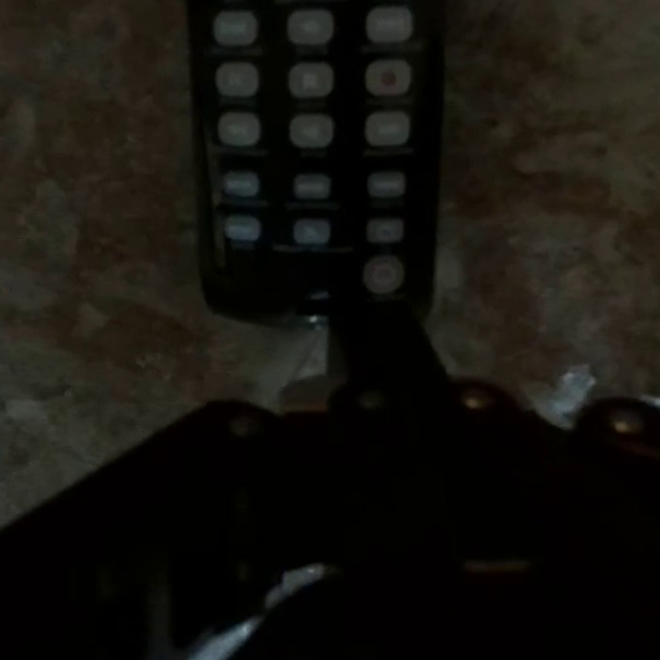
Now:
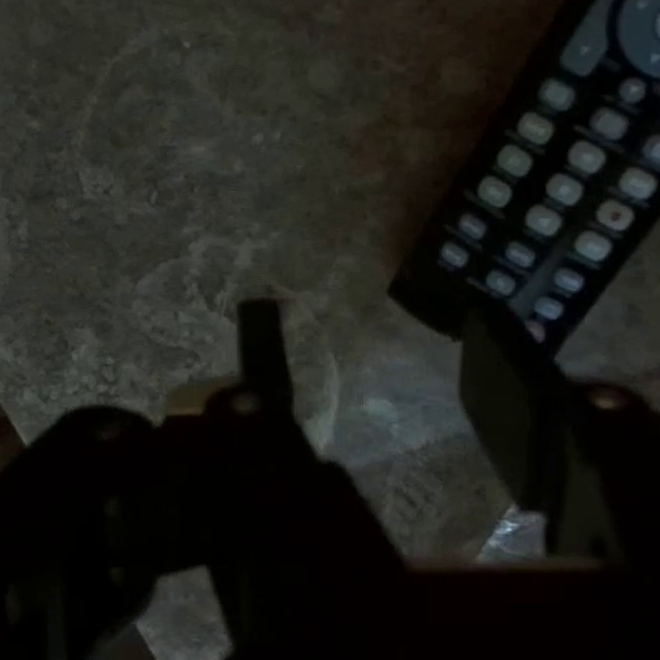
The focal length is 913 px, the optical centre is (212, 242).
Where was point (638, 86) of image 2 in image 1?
moved
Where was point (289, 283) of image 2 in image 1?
out of view
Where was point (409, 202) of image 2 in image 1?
out of view
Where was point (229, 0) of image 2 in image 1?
out of view
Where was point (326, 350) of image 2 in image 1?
out of view
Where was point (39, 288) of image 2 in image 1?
out of view
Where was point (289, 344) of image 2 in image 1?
out of view
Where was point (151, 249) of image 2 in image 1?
out of view
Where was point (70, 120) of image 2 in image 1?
out of view
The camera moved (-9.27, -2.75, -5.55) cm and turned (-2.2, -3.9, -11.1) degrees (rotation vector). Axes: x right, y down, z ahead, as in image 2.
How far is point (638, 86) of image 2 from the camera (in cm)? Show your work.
Match in image 1: it moved, so can't triangulate
Estimated depth: about 21.7 cm
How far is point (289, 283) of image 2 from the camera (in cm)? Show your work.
Match in image 1: out of view, so can't triangulate
Estimated depth: about 28.8 cm
